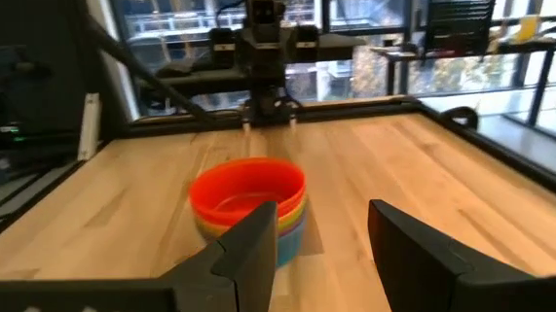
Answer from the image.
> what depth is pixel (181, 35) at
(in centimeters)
Roughly 341.2 cm from the viewpoint.
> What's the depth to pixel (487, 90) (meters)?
Pixel (487, 90) sits about 3.557 m away.
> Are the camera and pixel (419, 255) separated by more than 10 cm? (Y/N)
N
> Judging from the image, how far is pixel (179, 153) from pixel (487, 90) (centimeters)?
Close to 400.9 cm.
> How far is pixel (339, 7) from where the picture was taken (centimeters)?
Depth: 328.9 cm.
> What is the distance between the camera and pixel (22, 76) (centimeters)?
70.8 cm.
